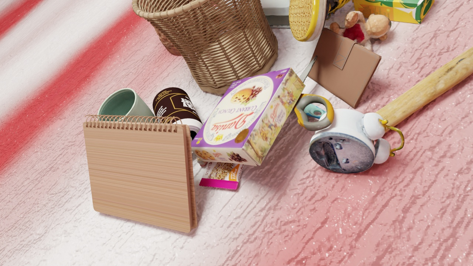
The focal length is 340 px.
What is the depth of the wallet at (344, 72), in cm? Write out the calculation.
Edge pixels: (313, 52), (369, 81)
True size ≈ 10.0 cm
Size in pixels = sqrt((369 - 313)^2 + (81 - 52)^2) = 63 px
Distance from the camera = focal length * true size / size in pixels = 340 * 10.0 / 63 = 54.0 cm
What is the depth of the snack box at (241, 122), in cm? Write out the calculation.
Edge pixels: (287, 68), (222, 162)
True size ≈ 17.3 cm
Size in pixels = sqrt((287 - 222)^2 + (162 - 68)^2) = 114 px
Distance from the camera = focal length * true size / size in pixels = 340 * 17.3 / 114 = 51.6 cm
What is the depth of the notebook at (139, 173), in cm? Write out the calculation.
Edge pixels: (141, 116), (141, 222)
True size ≈ 16.8 cm
Size in pixels = 222 - 116 = 106 px
Distance from the camera = focal length * true size / size in pixels = 340 * 16.8 / 106 = 53.9 cm
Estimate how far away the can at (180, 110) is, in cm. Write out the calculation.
Edge pixels: (155, 95), (202, 125)
True size ≈ 9.9 cm
Size in pixels = sqrt((202 - 155)^2 + (125 - 95)^2) = 56 px
Distance from the camera = focal length * true size / size in pixels = 340 * 9.9 / 56 = 60.1 cm
